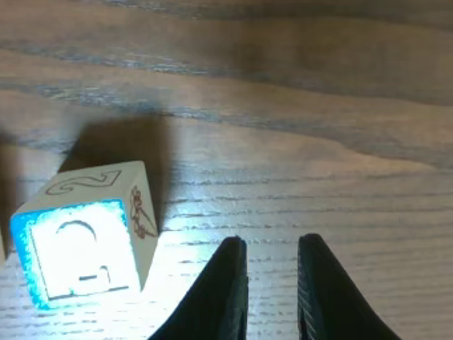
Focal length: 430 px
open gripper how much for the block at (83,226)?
39 millimeters
